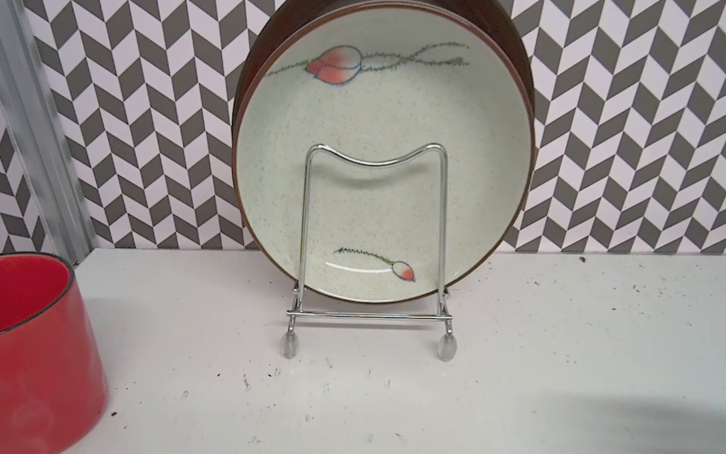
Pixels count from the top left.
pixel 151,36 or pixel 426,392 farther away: pixel 151,36
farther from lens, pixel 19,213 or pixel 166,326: pixel 19,213
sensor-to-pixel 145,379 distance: 0.275 meters
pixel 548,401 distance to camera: 0.292 meters
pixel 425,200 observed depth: 0.296 meters
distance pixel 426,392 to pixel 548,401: 0.077 meters
